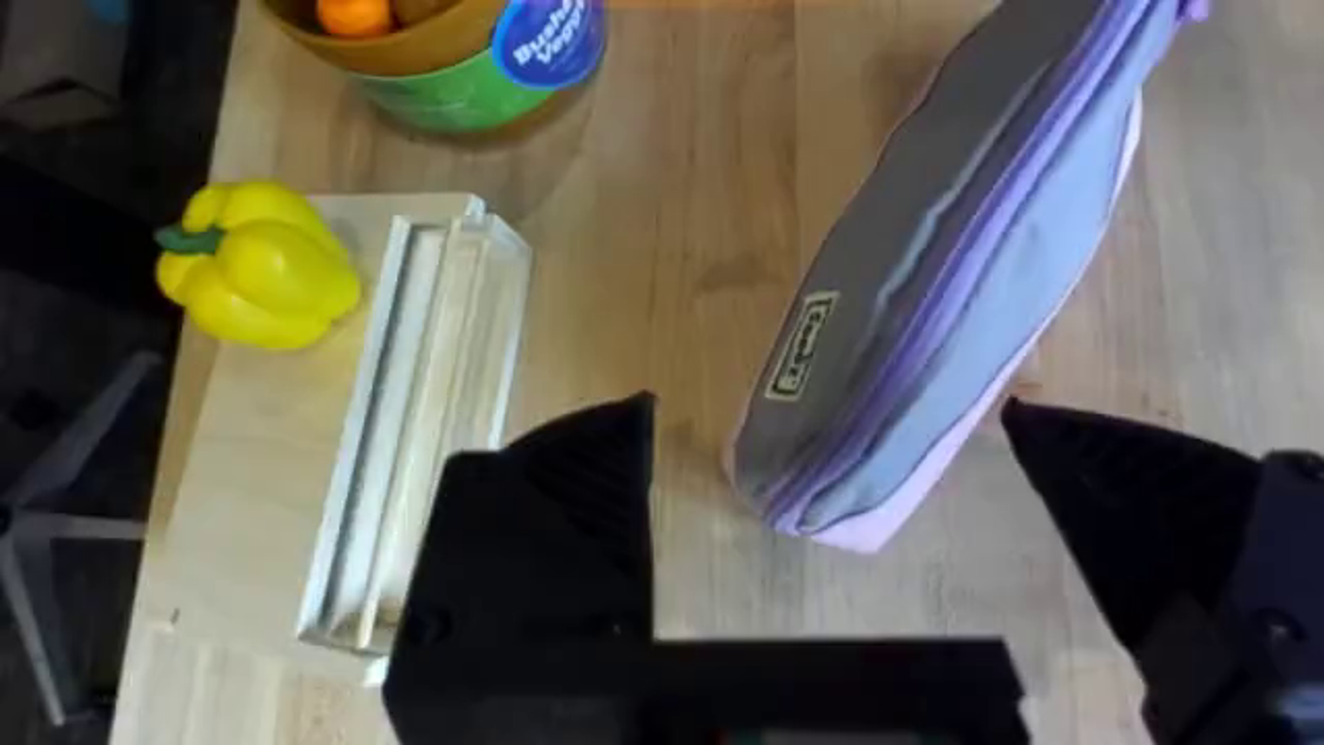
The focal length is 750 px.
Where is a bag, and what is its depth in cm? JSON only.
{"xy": [952, 247], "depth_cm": 20.5}
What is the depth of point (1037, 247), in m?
0.224
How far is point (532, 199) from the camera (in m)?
0.363
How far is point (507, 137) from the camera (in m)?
0.373
